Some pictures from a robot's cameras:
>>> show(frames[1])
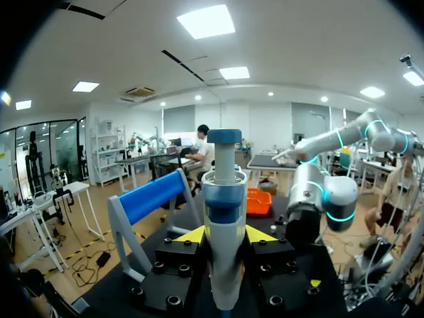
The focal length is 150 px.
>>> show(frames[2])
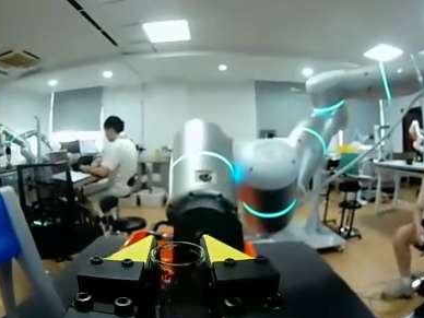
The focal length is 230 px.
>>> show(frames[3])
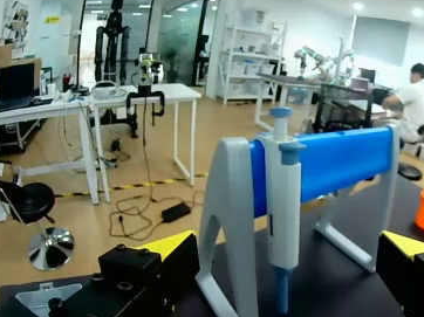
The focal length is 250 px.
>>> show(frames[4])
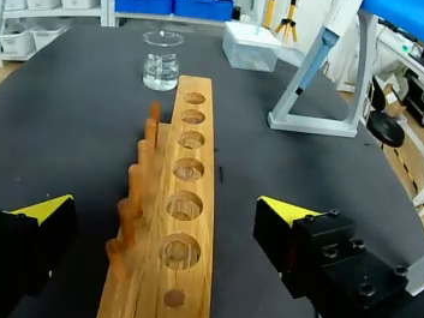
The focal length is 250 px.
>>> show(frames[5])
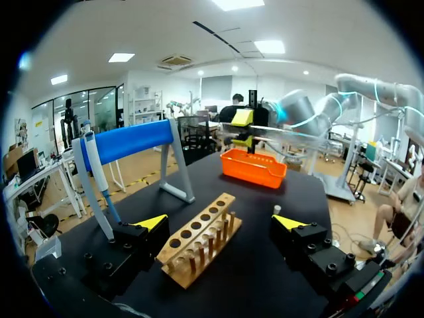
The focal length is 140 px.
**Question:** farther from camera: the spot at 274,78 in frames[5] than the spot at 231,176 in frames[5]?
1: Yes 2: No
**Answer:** 1

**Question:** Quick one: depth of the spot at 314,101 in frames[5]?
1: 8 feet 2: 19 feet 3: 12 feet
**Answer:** 3

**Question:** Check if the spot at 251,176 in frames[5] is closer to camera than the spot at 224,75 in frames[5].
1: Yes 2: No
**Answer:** 1

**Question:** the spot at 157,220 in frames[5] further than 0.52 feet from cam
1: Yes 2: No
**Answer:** 2

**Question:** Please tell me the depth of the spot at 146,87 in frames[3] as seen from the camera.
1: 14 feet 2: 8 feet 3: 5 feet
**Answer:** 3

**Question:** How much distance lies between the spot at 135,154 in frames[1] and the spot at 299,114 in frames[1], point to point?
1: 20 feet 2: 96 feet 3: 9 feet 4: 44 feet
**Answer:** 1

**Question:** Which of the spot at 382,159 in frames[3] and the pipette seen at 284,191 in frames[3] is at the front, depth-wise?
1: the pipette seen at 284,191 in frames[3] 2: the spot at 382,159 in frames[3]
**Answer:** 1

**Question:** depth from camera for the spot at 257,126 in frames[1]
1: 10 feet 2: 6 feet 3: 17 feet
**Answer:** 3

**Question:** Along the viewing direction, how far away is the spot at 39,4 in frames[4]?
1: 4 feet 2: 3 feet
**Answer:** 1

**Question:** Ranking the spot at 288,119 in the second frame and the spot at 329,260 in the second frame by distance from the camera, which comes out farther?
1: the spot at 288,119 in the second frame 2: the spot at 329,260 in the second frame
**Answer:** 1

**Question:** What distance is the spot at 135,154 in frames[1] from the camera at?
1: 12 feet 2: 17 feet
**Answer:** 2

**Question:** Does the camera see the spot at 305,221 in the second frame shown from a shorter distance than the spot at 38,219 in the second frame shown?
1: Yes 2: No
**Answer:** 2

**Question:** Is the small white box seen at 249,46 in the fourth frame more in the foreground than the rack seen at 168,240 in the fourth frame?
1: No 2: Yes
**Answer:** 1

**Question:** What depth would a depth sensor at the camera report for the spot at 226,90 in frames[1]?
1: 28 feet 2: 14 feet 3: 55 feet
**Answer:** 2

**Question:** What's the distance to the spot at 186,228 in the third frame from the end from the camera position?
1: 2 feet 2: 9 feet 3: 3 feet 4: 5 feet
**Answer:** 4

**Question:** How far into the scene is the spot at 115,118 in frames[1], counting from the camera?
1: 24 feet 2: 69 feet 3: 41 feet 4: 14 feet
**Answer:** 4

